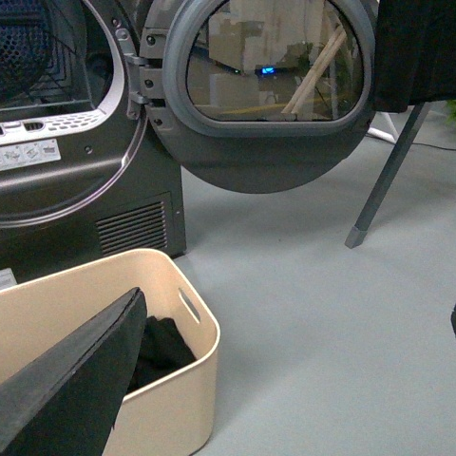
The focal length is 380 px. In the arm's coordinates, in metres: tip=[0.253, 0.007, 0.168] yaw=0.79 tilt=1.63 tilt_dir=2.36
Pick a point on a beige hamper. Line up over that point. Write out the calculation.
Beige hamper: at (161, 394)
Where the gripper would land: below the picture
Error right in the picture: about -0.114 m
Error up in the picture: about 0.220 m
Picture right, in the arm's axes = (cos(yaw), sin(yaw)) = (cos(0.79), sin(0.79)) = (0.704, 0.710)
Picture up, in the arm's axes = (-sin(yaw), cos(yaw)) = (-0.710, 0.704)
Move = error right * picture right + error up * picture up = -0.114 * (0.704, 0.710) + 0.220 * (-0.710, 0.704) = (-0.236, 0.074) m
Goal = tip + move = (0.253, 0.007) + (-0.236, 0.074) = (0.017, 0.081) m
Distance to move = sqrt((-0.236)^2 + 0.074^2) = 0.247 m
Lined up to begin with (within 0.02 m)? 0.247 >= 0.02, so no
